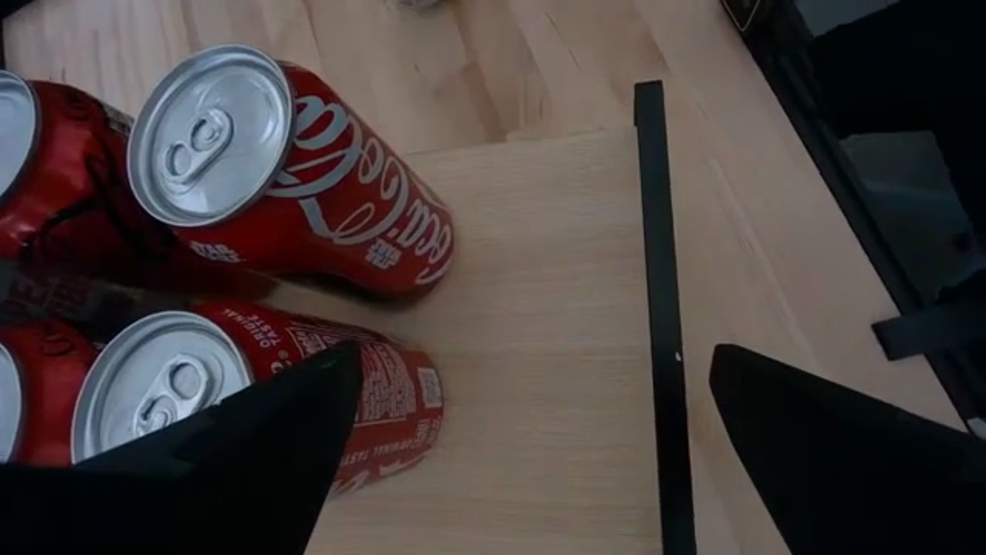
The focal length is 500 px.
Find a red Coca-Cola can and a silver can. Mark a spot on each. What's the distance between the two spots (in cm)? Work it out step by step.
Red Coca-Cola can: pixel (268, 176), depth ≈ 12.7 cm
Silver can: pixel (170, 367), depth ≈ 12.0 cm
Gap in the image plane ≈ 5.2 cm
Depth gap = 12.7 − 12.0 = 0.7 cm
Total distance = √(gap in the image plane² + depth gap²) = √(5.2² + 0.7²) = 5.2 cm
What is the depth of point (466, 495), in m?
0.218
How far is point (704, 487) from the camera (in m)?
0.325
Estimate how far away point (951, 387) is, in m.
0.303
